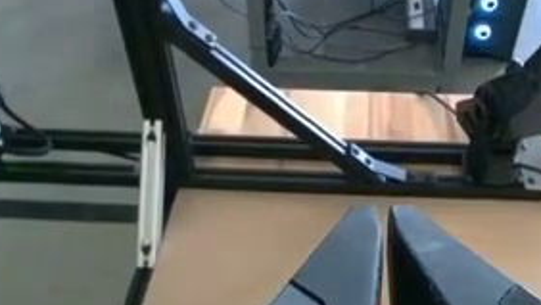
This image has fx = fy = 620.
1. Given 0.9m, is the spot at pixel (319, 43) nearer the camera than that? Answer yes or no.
No.
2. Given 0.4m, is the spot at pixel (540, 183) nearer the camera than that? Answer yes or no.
No.
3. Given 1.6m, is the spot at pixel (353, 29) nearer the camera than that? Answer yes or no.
No.
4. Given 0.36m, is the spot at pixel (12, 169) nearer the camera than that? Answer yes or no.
No.
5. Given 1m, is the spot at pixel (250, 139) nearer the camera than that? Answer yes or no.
Yes.
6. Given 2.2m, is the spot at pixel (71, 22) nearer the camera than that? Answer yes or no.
No.
